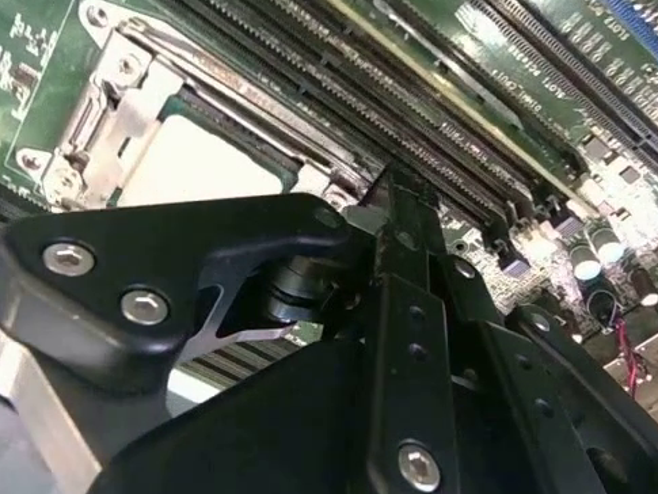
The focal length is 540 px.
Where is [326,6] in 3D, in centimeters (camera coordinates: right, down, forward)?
(-0.1, -6.1, 13.4)

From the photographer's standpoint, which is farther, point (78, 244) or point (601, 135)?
point (601, 135)

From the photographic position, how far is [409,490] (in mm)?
61

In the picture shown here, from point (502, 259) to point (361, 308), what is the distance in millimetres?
75

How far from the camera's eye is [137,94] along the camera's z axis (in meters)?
0.150

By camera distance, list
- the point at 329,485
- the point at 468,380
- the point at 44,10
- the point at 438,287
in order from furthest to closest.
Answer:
the point at 44,10 → the point at 438,287 → the point at 468,380 → the point at 329,485

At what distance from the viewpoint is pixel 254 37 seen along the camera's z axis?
0.463 ft

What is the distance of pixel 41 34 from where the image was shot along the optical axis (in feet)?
0.489

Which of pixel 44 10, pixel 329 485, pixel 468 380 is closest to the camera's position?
pixel 329 485

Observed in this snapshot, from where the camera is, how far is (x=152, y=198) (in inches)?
6.71

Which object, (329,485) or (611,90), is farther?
(611,90)

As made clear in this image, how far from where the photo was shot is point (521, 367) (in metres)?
0.093

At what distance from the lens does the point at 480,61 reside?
14.0 centimetres

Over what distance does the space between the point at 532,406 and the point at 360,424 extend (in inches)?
1.17

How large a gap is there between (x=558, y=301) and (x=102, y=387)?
6.33 inches

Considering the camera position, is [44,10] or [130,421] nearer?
[130,421]

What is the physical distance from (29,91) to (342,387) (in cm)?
13.7

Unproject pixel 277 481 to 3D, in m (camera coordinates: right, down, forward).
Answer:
(-0.006, 0.027, 0.064)

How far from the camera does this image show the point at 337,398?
7.9 cm

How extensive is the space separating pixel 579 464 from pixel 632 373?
128 mm

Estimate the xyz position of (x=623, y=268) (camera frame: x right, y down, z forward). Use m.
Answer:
(0.101, 0.007, 0.178)

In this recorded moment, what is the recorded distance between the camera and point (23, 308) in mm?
70
